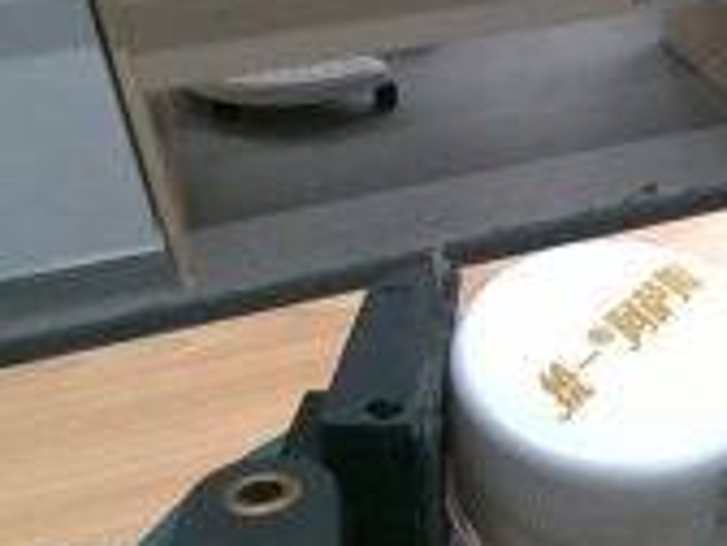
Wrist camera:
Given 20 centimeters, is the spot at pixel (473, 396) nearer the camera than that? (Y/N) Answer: Y
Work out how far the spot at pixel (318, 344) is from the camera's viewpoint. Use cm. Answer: 48.7 centimeters
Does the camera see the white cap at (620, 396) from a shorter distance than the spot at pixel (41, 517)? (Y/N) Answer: Y
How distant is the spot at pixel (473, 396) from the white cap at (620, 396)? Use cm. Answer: 1.3 centimeters
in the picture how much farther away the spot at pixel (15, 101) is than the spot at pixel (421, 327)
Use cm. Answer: 128.2 centimeters
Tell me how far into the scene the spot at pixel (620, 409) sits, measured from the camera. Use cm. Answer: 8.0 centimeters
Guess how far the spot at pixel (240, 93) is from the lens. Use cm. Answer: 194.8 centimeters
